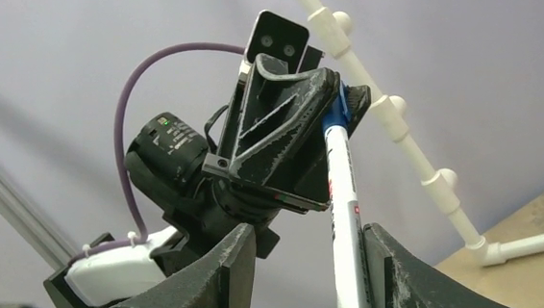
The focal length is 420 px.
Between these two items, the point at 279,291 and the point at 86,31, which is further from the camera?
the point at 279,291

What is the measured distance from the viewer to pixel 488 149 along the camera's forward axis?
725 mm

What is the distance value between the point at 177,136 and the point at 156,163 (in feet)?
0.085

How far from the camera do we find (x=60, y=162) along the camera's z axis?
75.0 centimetres

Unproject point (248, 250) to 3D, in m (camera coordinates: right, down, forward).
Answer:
(-0.007, 0.031, 0.132)

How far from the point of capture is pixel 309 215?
750mm

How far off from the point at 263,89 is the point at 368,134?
0.496 metres

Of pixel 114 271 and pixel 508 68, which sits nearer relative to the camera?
pixel 114 271

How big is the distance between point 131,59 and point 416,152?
0.480 metres

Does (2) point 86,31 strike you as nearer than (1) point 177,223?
No

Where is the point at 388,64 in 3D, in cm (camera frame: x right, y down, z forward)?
(19.8, -14.9, 70.2)

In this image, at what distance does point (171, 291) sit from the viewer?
8.7 cm

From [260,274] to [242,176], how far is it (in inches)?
23.06

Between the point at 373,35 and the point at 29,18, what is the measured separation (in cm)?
54.8

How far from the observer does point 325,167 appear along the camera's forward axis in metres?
0.217

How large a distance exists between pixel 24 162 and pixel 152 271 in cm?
47.3

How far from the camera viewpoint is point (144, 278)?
0.415m

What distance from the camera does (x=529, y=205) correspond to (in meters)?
0.710

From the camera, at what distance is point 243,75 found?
11.58 inches

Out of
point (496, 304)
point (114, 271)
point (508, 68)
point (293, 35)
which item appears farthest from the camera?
point (508, 68)

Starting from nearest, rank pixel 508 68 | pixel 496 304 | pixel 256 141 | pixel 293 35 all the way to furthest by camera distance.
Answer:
pixel 496 304 → pixel 256 141 → pixel 293 35 → pixel 508 68

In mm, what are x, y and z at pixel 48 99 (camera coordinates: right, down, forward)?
(-365, -87, 731)

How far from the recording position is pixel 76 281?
0.458 m
